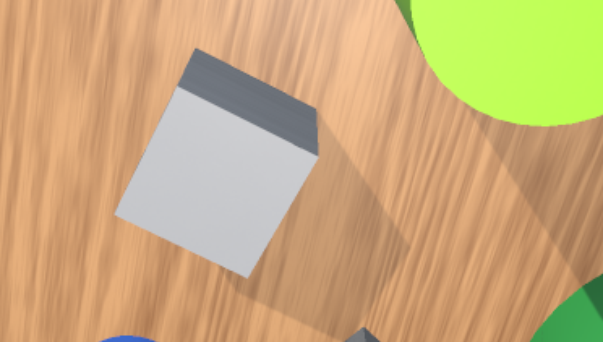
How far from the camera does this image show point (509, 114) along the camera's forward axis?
0.117 metres

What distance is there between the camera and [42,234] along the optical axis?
21.6 centimetres

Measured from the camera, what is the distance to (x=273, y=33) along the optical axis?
19.6 centimetres

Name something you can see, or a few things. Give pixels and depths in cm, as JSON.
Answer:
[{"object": "cube", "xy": [222, 164], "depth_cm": 17.4}]

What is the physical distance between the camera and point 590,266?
0.719ft
